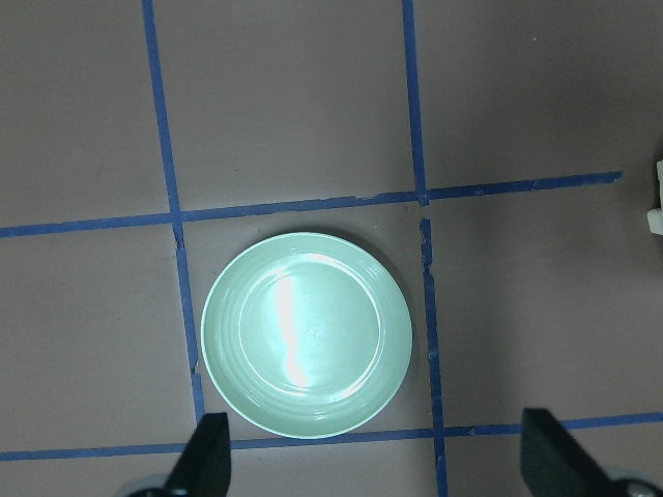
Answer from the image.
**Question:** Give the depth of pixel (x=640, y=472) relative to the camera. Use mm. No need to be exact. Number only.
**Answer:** 484

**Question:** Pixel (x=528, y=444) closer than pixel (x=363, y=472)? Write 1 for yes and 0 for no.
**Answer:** 1

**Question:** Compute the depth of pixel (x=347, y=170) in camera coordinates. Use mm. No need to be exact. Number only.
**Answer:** 461

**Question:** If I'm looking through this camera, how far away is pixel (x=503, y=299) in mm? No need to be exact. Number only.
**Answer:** 469

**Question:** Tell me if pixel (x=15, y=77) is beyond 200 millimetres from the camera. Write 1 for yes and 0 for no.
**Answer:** 1

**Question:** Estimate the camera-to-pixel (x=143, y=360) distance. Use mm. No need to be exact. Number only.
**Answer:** 494

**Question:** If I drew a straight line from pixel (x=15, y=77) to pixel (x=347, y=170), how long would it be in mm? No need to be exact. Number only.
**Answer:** 337

